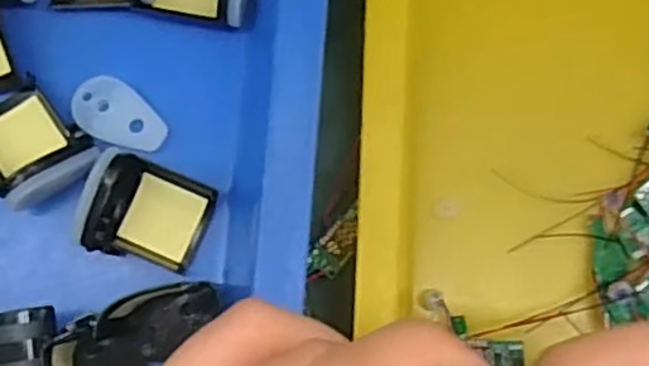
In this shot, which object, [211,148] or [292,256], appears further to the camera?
[211,148]

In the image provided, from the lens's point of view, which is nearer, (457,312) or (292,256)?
(292,256)

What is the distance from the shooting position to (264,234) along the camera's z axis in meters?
0.244

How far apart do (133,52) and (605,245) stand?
189mm

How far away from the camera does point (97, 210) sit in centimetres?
25.8

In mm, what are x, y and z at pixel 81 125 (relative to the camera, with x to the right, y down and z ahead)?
(-88, -21, 272)

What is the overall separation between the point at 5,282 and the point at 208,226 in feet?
0.251

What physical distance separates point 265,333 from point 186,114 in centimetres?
13.1

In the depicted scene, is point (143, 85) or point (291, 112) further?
point (143, 85)

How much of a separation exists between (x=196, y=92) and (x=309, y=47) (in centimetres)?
5.1

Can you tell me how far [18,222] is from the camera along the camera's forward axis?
0.273m

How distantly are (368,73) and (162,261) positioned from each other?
9.8cm

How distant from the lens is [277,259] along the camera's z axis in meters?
0.243

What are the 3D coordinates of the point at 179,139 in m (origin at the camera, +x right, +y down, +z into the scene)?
(-0.053, -0.016, 0.278)

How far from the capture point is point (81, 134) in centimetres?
26.8

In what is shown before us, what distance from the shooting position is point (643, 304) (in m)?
0.282

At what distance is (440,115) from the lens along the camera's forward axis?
0.284 m

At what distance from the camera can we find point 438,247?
0.283 metres

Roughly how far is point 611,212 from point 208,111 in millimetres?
154

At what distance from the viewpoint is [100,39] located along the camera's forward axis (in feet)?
0.914

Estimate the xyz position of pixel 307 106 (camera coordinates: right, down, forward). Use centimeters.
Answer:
(-0.6, -2.5, 25.2)
